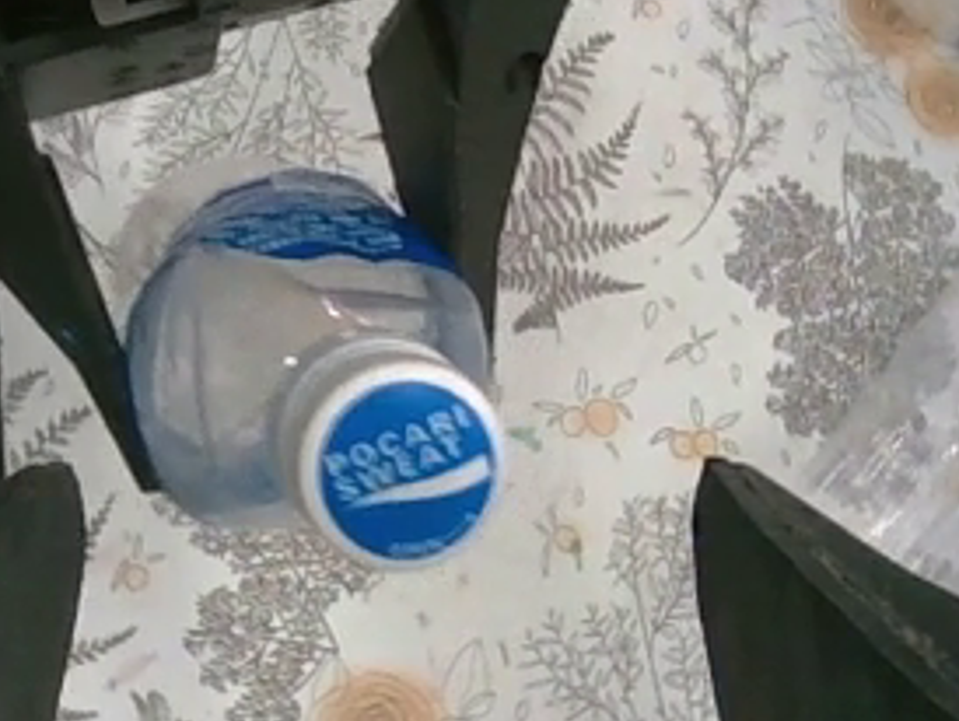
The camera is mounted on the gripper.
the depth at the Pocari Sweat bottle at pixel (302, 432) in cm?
About 18.8 cm from the camera.
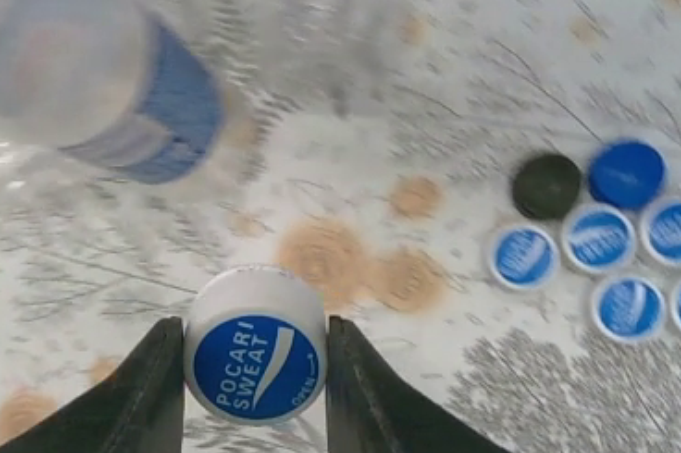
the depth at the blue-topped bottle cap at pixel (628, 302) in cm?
About 30.0 cm from the camera.
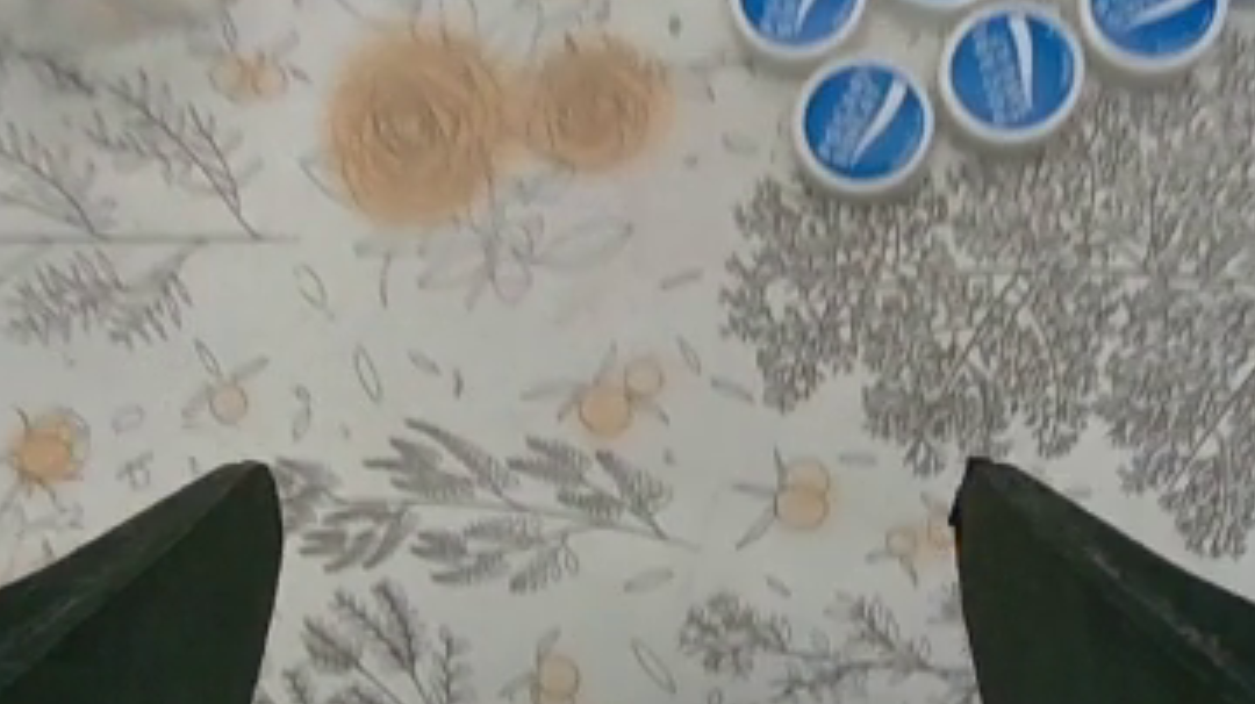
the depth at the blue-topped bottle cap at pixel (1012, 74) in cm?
About 27.6 cm from the camera.
